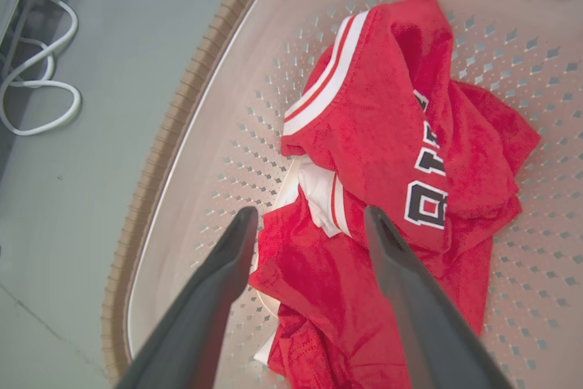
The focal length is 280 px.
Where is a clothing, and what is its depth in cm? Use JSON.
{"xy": [376, 146], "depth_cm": 17.0}
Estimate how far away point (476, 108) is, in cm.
19.0
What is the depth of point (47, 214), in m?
0.356
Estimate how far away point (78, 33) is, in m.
0.367
